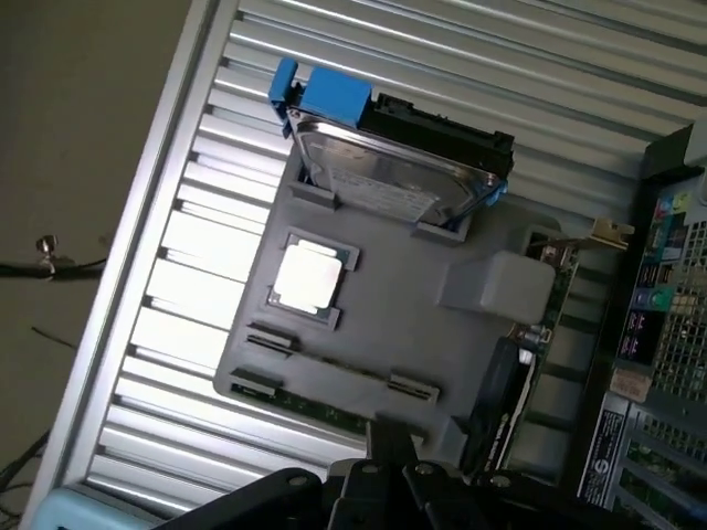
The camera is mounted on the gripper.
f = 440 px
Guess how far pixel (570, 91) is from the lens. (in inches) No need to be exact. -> 14
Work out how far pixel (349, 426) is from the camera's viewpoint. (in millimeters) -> 307
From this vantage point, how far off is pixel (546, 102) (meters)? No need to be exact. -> 0.35
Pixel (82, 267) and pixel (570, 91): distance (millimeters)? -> 600
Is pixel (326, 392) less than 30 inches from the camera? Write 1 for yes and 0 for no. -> 1
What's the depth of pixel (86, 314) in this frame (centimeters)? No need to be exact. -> 122
